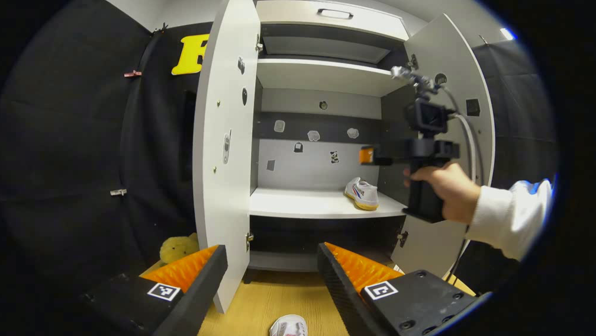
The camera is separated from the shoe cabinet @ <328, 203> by 565 mm.
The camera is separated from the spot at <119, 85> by 528 mm.
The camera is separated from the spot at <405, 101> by 521 mm.
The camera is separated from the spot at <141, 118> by 710 mm.
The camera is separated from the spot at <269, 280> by 553 mm.
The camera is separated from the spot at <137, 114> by 683 mm.
